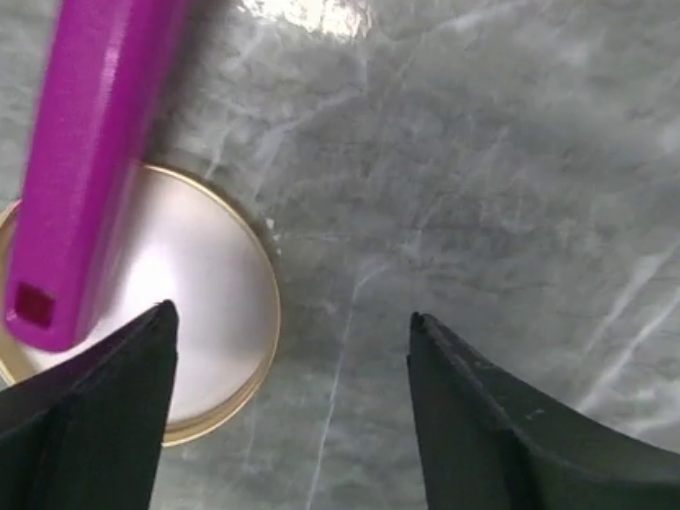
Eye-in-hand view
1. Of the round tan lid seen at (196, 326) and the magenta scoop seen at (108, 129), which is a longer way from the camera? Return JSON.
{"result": "round tan lid"}
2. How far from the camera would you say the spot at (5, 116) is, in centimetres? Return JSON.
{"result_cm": 17.4}
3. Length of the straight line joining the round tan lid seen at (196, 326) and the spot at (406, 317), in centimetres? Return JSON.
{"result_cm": 6.2}
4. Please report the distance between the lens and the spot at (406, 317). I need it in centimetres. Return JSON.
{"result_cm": 19.1}
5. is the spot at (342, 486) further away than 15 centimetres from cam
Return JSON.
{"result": true}
